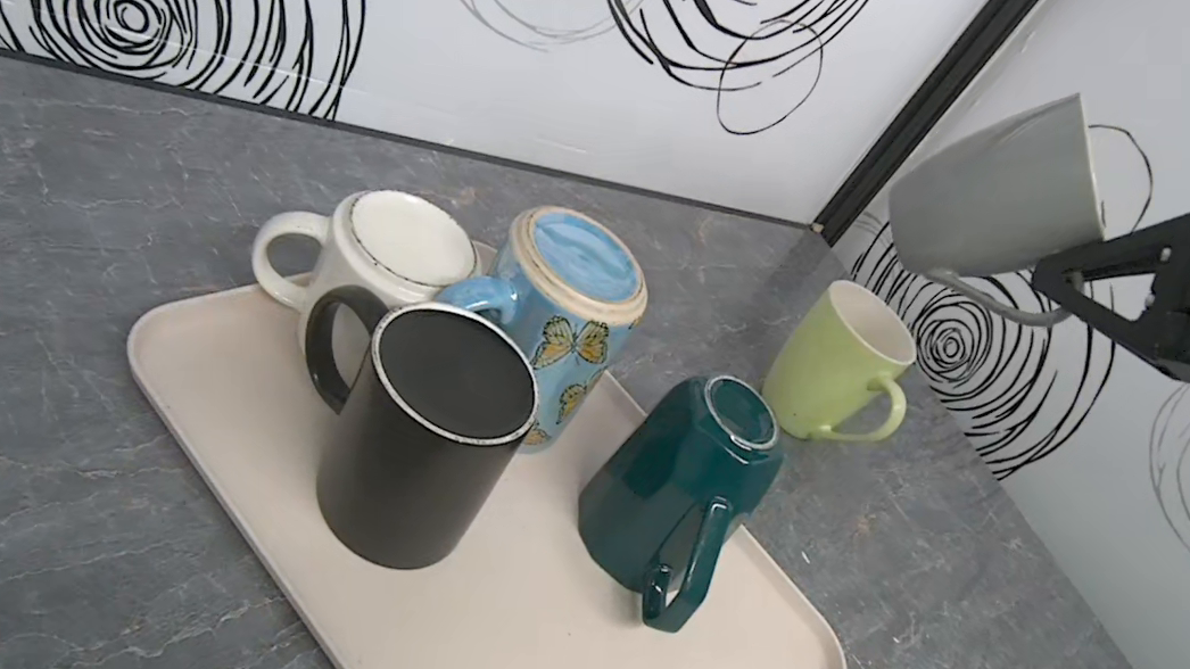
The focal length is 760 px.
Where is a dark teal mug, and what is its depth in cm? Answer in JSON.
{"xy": [694, 468], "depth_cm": 39.3}
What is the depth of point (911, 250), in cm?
46.0
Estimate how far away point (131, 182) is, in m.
0.45
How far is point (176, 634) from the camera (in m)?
0.32
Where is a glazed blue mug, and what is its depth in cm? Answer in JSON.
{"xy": [565, 288], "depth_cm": 38.9}
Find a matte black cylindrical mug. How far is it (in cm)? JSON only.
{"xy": [436, 406], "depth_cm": 32.2}
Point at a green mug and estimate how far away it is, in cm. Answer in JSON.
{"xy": [845, 354], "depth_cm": 56.6}
